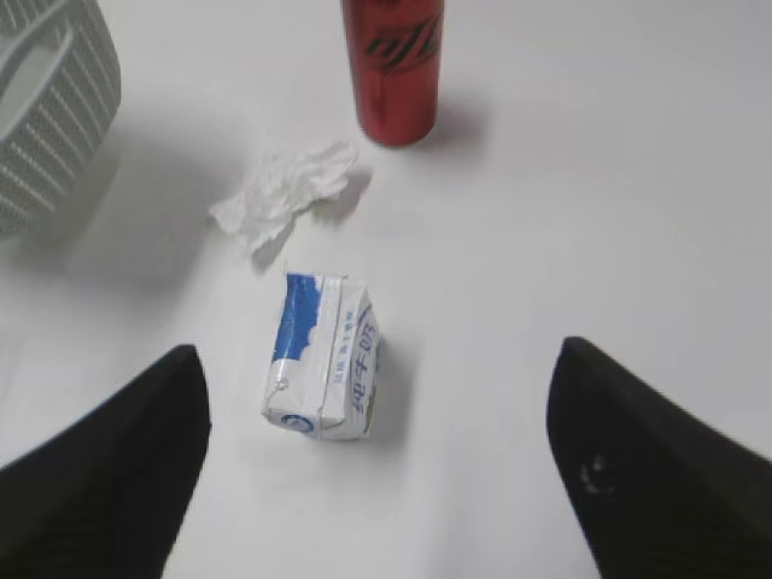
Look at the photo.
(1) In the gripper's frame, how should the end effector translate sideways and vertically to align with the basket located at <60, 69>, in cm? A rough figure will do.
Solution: Left by 15 cm, up by 4 cm
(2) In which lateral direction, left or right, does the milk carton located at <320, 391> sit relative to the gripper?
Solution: Left
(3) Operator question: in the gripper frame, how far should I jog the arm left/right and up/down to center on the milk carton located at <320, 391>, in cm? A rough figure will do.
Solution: Left by 2 cm, down by 7 cm
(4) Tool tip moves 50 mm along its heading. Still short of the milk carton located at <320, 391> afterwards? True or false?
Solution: True
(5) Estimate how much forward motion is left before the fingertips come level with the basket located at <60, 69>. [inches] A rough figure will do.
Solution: 8 in
